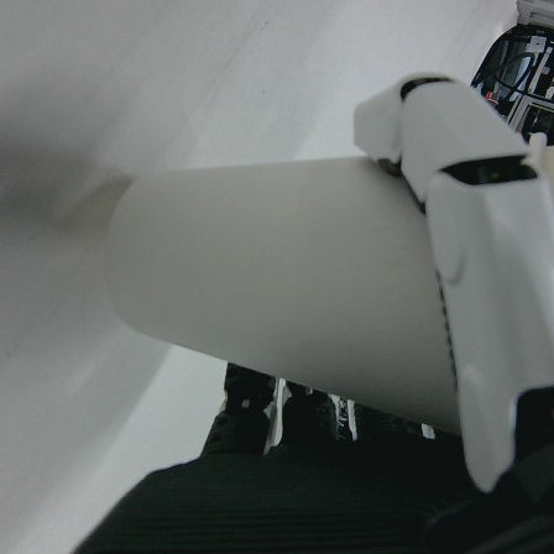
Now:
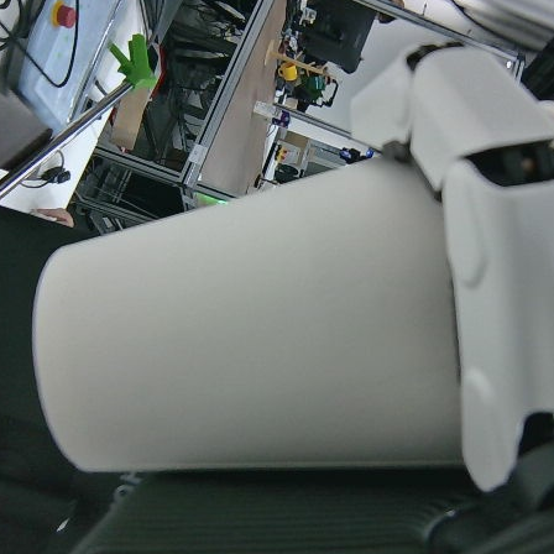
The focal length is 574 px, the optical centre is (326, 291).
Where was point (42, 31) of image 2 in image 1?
hidden
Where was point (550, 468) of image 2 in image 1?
on the gripper
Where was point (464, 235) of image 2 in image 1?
moved
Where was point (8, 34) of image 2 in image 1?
hidden
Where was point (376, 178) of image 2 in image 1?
moved
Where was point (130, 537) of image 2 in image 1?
on the gripper
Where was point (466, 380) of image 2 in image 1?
moved
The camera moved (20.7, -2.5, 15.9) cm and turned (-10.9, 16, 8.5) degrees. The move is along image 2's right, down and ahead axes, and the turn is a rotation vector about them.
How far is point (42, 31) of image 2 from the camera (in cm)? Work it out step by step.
In image 1: hidden, so can't triangulate
Depth by eye: about 74.8 cm
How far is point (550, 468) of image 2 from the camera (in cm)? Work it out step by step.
In image 1: it moves with the camera, so can't triangulate
Depth by eye: about 7.0 cm
